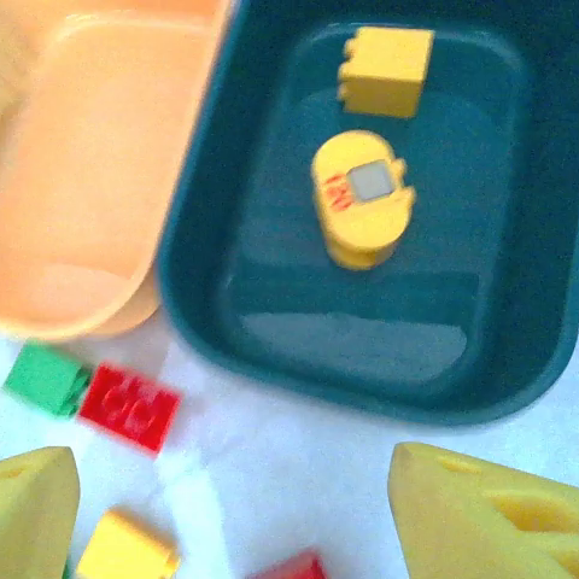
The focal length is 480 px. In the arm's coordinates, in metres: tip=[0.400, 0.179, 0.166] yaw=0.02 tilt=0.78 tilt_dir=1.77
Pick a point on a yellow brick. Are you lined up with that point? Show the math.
Yellow brick: pixel (124, 549)
Going straight down, the gripper lands at: (285, 452)
Offset right in the image ≈ -0.077 m
Offset up in the image ≈ -0.043 m
Image right, in the arm's axes = (cos(yaw), sin(yaw)) = (cos(0.02), sin(0.02)) = (1.000, 0.020)
Image up, in the arm's axes = (-sin(yaw), cos(yaw)) = (-0.020, 1.000)
Move = offset right · image right + offset up · image up = -0.077 · (1.000, 0.020) + (-0.043) · (-0.020, 1.000) = (-0.076, -0.045) m
Goal = tip + move = (0.400, 0.179) + (-0.076, -0.045) = (0.324, 0.134) m
Distance to move = √((-0.076)² + (-0.045)²) = 0.088 m
Lined up (within 0.02 m)? 0.088 ≥ 0.02, so no
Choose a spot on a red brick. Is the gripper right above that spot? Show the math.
Red brick: pixel (128, 409)
Going straight down, the gripper lands at: (285, 452)
Offset right in the image ≈ -0.076 m
Offset up in the image ≈ 0.022 m
Image right, in the arm's axes = (cos(yaw), sin(yaw)) = (cos(0.02), sin(0.02)) = (1.000, 0.020)
Image up, in the arm's axes = (-sin(yaw), cos(yaw)) = (-0.020, 1.000)
Move = offset right · image right + offset up · image up = -0.076 · (1.000, 0.020) + 0.022 · (-0.020, 1.000) = (-0.076, 0.020) m
Goal = tip + move = (0.400, 0.179) + (-0.076, 0.020) = (0.324, 0.199) m
Distance to move = √((-0.076)² + 0.020²) = 0.079 m
Lined up (within 0.02 m)? 0.079 ≥ 0.02, so no
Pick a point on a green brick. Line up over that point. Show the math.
Green brick: pixel (44, 378)
Going straight down, the gripper lands at: (285, 452)
Offset right in the image ≈ -0.128 m
Offset up in the image ≈ 0.039 m
Image right, in the arm's axes = (cos(yaw), sin(yaw)) = (cos(0.02), sin(0.02)) = (1.000, 0.020)
Image up, in the arm's axes = (-sin(yaw), cos(yaw)) = (-0.020, 1.000)
Move = offset right · image right + offset up · image up = -0.128 · (1.000, 0.020) + 0.039 · (-0.020, 1.000) = (-0.129, 0.036) m
Goal = tip + move = (0.400, 0.179) + (-0.129, 0.036) = (0.271, 0.215) m
Distance to move = √((-0.129)² + 0.036²) = 0.134 m
Already lined up (within 0.02 m)? 0.134 ≥ 0.02, so no
